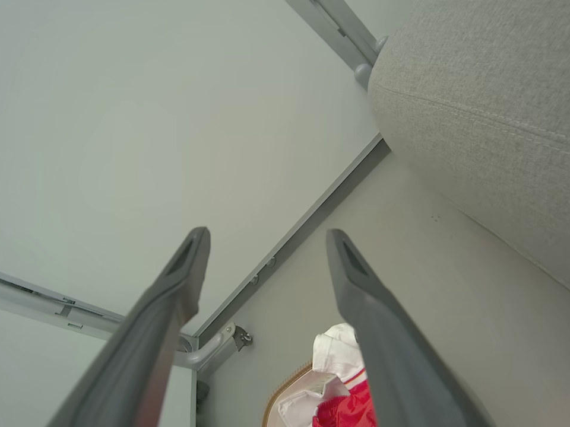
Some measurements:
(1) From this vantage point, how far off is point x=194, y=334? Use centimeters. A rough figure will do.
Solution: 104 centimeters.
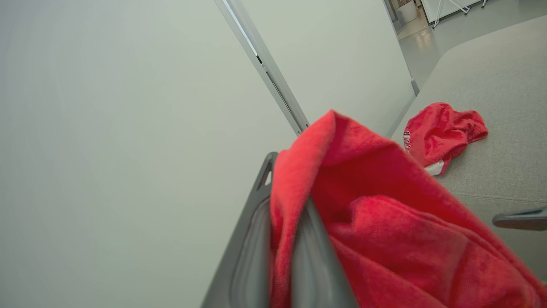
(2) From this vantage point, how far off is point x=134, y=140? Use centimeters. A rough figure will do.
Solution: 50 centimeters.
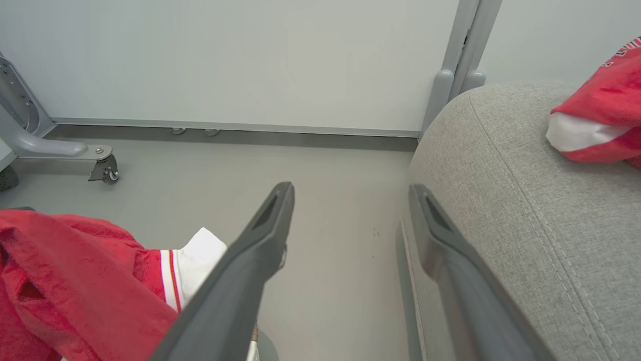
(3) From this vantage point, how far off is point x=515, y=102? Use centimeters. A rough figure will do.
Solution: 29 centimeters.
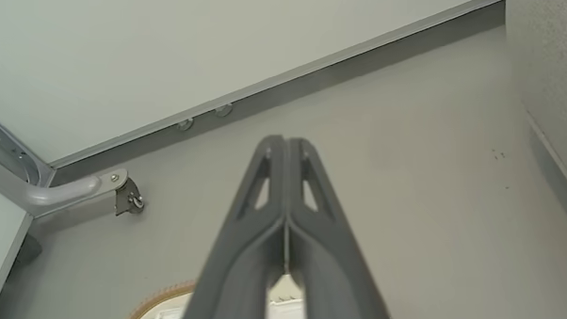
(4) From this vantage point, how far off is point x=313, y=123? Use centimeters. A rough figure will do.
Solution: 85 centimeters.
